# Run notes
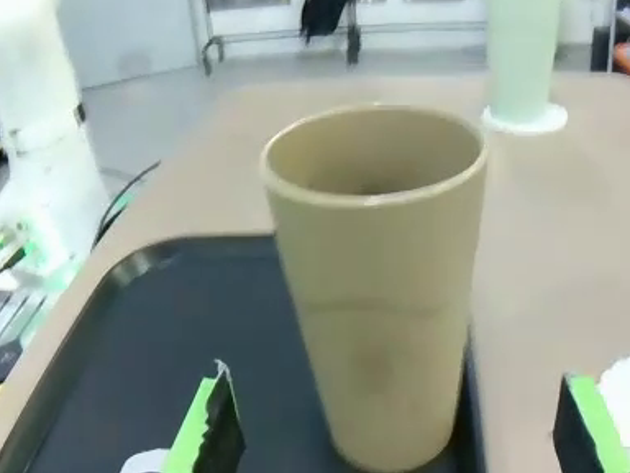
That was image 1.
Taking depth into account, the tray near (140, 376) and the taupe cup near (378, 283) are 21 cm apart.
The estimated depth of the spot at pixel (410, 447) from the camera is 26 cm.
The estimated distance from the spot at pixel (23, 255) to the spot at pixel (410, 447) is 60 cm.
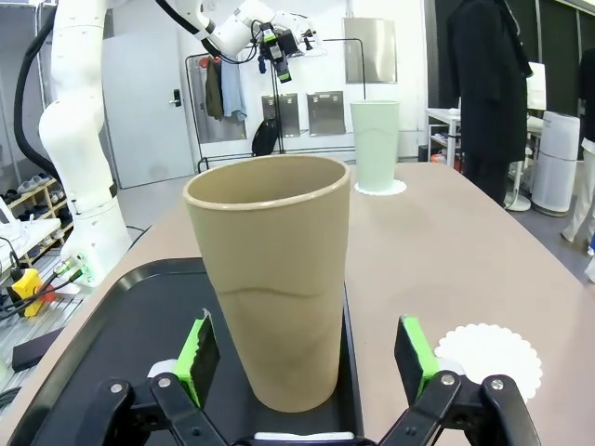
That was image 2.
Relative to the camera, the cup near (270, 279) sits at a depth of 15 cm.
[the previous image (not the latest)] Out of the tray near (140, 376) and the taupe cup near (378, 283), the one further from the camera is the tray.
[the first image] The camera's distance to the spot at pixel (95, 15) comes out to 386 cm.
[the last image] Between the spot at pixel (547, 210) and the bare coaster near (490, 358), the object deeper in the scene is the spot at pixel (547, 210).
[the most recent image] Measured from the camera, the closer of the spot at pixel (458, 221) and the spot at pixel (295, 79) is the spot at pixel (458, 221).
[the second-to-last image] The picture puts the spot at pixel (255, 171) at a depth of 59 cm.
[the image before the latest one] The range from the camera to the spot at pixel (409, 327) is 21 cm.
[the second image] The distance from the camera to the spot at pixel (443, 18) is 323 cm.
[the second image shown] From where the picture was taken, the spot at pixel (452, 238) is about 42 cm away.
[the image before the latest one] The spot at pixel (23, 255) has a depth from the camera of 70 cm.
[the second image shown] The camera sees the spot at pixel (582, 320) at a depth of 24 cm.
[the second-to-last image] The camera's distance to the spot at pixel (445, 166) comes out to 24 cm.
